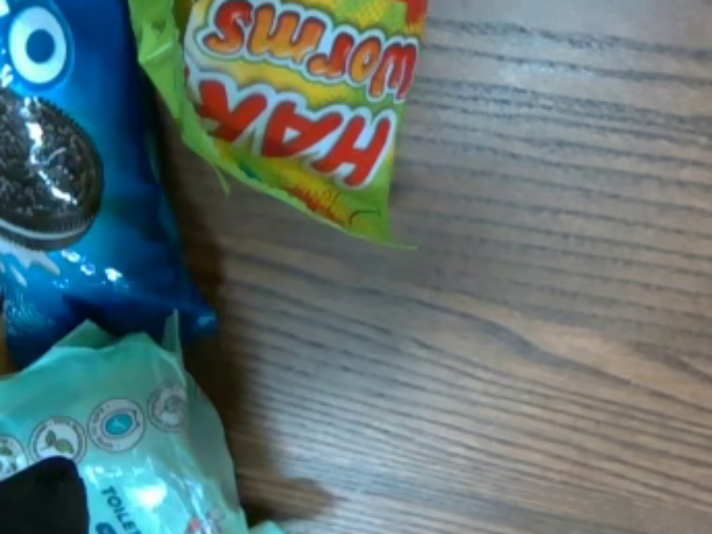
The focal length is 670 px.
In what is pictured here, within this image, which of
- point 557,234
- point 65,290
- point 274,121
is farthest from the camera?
point 557,234

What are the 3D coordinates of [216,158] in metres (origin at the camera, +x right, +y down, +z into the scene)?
(-0.033, -0.026, 0.164)

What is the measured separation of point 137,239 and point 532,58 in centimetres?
12.5

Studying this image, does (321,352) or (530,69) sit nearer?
(530,69)

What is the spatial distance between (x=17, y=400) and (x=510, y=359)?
0.485ft

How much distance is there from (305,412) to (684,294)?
136 millimetres

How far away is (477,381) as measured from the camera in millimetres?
231

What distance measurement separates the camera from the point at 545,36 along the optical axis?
19.5 centimetres

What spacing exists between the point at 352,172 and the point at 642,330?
0.12 m

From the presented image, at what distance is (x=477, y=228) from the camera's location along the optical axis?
0.21m

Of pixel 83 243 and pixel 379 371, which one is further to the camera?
pixel 379 371

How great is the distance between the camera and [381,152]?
18.7 centimetres

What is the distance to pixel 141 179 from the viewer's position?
19.0 centimetres

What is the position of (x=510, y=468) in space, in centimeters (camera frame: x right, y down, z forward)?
(5.6, 7.4, 24.1)

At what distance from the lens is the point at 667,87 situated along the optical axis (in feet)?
0.65

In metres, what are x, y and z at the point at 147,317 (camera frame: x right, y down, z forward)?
(-0.058, 0.014, 0.197)

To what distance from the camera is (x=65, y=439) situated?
185mm

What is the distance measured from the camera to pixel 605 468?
241 mm

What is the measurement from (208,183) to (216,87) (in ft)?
0.21

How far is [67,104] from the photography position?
17.3cm

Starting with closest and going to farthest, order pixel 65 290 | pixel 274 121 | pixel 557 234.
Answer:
pixel 274 121
pixel 65 290
pixel 557 234

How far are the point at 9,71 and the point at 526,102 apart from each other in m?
0.14

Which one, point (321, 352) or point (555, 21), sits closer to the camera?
point (555, 21)
